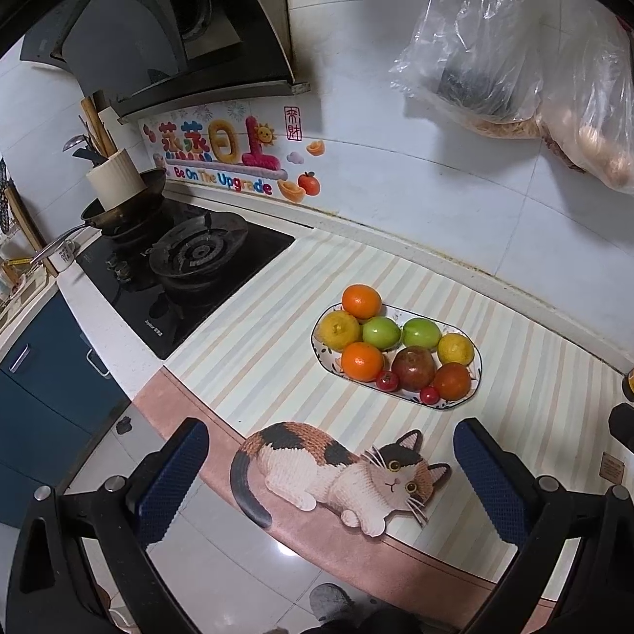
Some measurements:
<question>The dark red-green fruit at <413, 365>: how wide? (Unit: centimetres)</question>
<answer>Best guess: 5.5 cm.</answer>
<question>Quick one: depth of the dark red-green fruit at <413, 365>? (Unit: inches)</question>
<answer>Looks like 15.8 in.</answer>
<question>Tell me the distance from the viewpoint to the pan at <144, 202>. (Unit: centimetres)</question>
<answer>Its depth is about 67.9 cm.</answer>
